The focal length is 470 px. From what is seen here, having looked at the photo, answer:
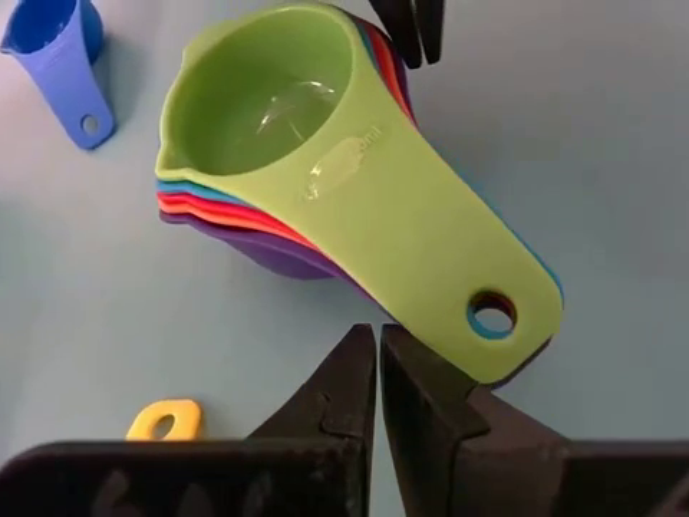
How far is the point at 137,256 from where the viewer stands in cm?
21.5

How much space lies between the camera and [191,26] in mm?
273

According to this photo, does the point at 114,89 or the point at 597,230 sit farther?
the point at 114,89

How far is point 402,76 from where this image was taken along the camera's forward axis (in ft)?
0.415

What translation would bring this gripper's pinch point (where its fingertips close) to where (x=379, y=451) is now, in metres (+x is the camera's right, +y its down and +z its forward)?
(0.003, 0.040, 0.035)

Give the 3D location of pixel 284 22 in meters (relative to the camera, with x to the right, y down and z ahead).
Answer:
(-0.017, -0.068, 0.133)

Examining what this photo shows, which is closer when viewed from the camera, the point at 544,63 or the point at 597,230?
the point at 597,230

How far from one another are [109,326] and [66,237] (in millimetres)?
68

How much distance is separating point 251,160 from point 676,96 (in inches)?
5.61

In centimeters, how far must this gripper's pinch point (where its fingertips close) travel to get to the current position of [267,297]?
8.1

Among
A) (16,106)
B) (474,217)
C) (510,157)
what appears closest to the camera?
(474,217)

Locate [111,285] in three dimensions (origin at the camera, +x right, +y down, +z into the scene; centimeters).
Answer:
(-10.9, 1.2, 21.4)

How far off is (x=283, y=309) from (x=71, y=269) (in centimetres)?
12.5

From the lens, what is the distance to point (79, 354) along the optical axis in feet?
0.667

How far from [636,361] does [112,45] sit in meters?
0.330

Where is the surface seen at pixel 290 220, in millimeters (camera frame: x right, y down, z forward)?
(-12, -8, 104)

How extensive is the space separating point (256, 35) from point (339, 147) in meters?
0.057

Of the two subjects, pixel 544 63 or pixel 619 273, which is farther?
pixel 544 63

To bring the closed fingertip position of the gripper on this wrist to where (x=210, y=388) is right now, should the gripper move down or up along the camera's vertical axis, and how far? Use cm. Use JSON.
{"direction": "down", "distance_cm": 2.9}

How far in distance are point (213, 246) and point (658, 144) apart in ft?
0.557

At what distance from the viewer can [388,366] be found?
9.1 centimetres

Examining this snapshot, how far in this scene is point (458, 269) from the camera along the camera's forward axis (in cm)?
9.5

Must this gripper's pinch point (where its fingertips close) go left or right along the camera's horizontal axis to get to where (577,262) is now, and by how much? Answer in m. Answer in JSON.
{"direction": "right", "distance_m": 0.066}

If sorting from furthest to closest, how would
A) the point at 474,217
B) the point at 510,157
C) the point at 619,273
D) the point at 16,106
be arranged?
the point at 16,106
the point at 510,157
the point at 619,273
the point at 474,217

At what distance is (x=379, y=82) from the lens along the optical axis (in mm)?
110

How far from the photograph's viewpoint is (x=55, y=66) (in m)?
0.264

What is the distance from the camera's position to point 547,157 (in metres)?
0.164
